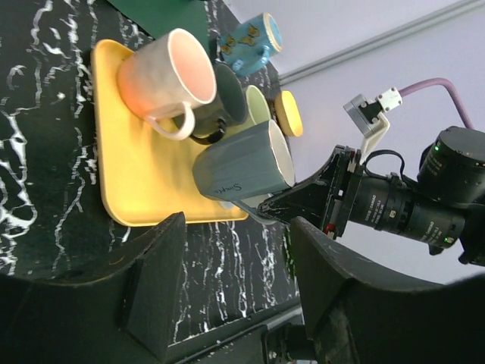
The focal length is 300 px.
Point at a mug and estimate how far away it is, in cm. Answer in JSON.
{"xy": [167, 79], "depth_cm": 31.4}
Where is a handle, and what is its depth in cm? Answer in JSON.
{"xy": [167, 111], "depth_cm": 35.0}
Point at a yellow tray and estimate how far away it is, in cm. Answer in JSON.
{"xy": [145, 167], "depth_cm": 36.1}
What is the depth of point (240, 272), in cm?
50.5
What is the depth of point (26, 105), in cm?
25.7
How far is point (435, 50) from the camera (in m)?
0.83
